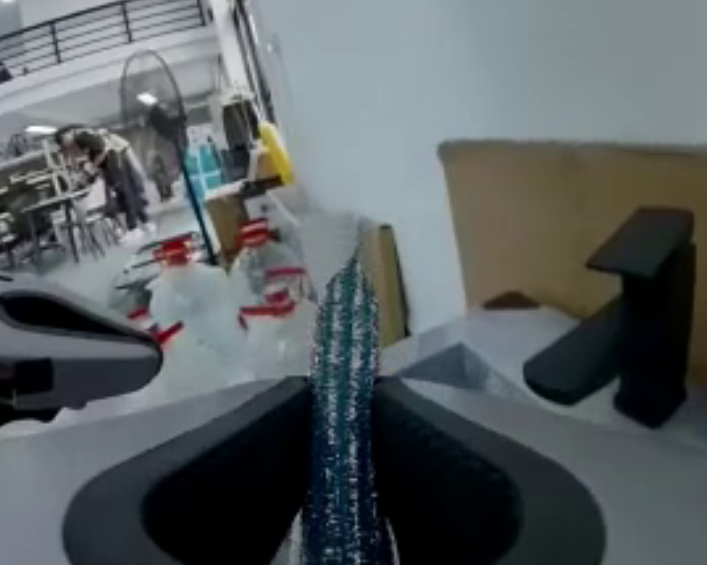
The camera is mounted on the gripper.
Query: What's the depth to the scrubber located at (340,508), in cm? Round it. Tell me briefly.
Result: The camera sees the scrubber located at (340,508) at a depth of 10cm.
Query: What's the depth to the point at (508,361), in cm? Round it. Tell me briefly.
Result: The camera sees the point at (508,361) at a depth of 40cm.
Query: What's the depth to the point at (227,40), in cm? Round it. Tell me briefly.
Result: The camera sees the point at (227,40) at a depth of 425cm.
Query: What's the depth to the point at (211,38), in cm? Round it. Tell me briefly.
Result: The camera sees the point at (211,38) at a depth of 463cm.
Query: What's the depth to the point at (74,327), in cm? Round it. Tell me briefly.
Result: The camera sees the point at (74,327) at a depth of 21cm.
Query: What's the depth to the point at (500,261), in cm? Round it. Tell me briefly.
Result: The camera sees the point at (500,261) at a depth of 57cm.
